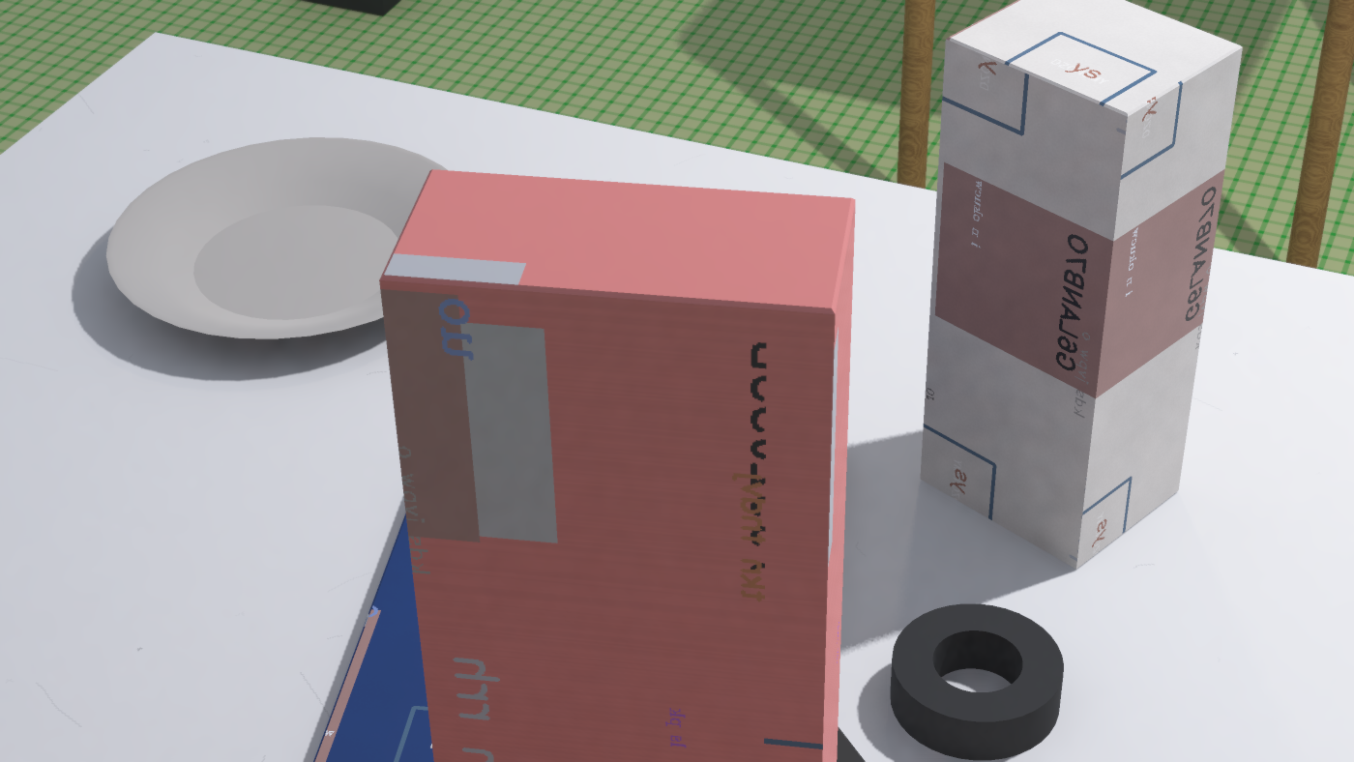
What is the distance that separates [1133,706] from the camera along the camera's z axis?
832 mm

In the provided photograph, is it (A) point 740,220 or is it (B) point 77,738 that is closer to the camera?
(A) point 740,220

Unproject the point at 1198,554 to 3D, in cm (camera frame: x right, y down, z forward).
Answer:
(20.3, 6.7, 89.8)

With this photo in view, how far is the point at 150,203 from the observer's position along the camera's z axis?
1.084 metres

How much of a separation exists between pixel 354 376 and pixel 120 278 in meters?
0.121

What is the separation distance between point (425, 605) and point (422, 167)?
634 mm

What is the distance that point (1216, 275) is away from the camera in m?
1.052

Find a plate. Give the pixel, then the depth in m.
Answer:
[269, 237], 1.084 m

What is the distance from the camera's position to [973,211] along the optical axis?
845 millimetres

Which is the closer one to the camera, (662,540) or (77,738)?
(662,540)

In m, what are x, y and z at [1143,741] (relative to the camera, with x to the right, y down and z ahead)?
(0.165, 0.128, 0.818)

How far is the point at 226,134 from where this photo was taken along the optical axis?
3.836 feet

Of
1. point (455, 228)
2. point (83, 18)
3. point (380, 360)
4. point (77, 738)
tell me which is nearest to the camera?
point (455, 228)

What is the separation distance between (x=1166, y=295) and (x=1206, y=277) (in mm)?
26

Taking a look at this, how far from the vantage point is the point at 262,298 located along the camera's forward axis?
1.044m

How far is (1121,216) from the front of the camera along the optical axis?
0.797 meters

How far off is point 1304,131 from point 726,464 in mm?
2041

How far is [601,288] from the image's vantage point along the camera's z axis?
43.8 centimetres
